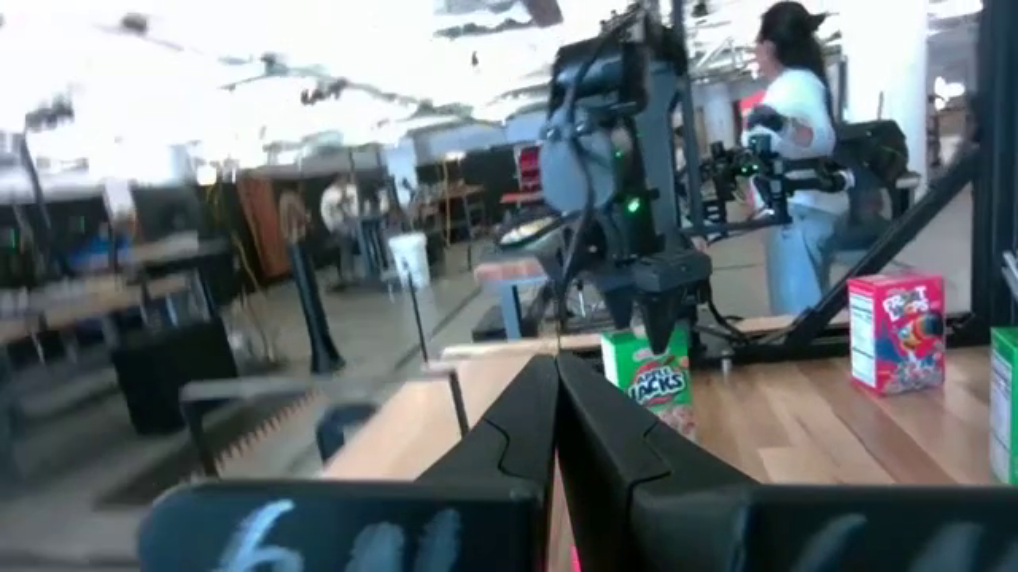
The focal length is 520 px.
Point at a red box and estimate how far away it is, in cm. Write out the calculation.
Location: (896, 302)
Opposite edges: (895, 276), (900, 392)
Span in pixels = √((900 - 895)² + (392 - 276)²) = 116 px
Physical span ≈ 12.4 cm
Depth = focal length · physical span / span in pixels = 520 · 12.4 / 116 = 55.6 cm
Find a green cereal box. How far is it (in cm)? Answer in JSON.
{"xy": [648, 375], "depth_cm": 47.7}
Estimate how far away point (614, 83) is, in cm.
40.7
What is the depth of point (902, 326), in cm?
52.2
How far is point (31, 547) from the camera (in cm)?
207.5
